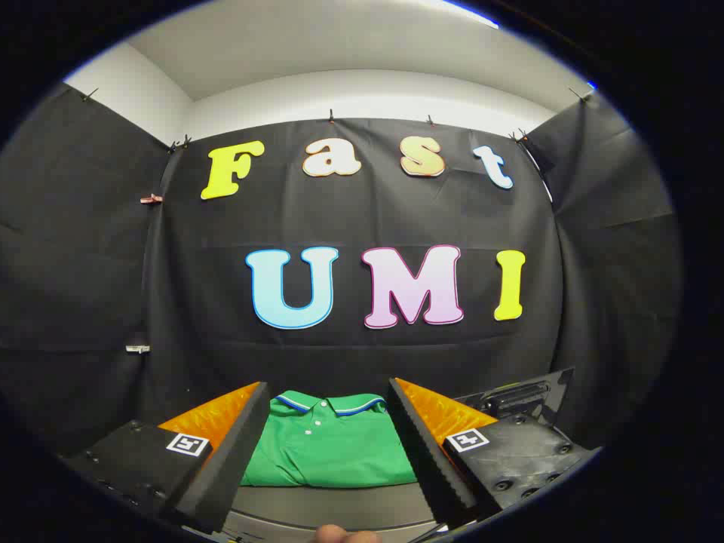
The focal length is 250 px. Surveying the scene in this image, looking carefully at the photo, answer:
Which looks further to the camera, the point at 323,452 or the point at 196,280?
the point at 196,280

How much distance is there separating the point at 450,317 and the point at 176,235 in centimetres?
129.6

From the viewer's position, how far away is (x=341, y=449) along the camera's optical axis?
0.377 metres

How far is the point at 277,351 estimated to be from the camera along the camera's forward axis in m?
0.882

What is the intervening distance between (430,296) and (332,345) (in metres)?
0.438

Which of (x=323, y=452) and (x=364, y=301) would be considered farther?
(x=364, y=301)

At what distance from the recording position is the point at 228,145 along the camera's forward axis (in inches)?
39.27

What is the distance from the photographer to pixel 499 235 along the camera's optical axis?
3.301 ft

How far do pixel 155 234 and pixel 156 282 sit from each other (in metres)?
0.279

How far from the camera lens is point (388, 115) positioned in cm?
110.3

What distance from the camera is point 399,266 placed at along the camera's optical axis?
95.4 centimetres

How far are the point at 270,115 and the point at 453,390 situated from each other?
1.852 metres

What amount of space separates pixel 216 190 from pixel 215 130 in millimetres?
562

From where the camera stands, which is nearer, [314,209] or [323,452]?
[323,452]

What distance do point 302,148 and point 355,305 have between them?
33.69 inches

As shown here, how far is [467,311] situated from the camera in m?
0.946

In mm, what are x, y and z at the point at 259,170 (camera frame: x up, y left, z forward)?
(548, 458, 984)

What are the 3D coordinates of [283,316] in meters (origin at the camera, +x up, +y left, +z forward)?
(-0.198, 0.297, 0.901)

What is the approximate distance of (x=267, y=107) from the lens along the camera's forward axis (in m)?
1.082

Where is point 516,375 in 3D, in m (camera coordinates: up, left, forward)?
(-0.553, -0.773, 0.918)

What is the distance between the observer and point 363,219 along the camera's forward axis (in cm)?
97.5
